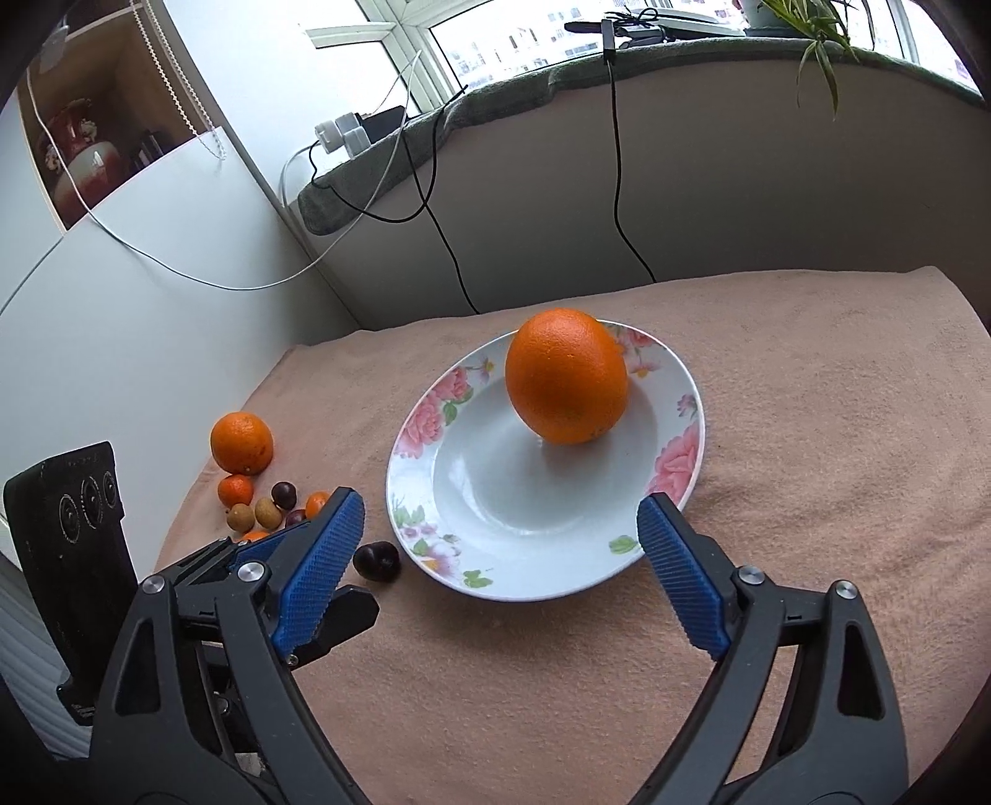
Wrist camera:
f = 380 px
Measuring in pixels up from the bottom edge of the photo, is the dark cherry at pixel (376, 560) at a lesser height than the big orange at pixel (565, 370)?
yes

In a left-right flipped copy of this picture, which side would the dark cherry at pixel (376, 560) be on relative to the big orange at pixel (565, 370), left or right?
right

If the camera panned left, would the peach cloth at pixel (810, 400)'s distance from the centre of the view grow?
yes

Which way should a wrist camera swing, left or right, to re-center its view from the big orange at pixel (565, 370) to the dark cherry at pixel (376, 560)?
left

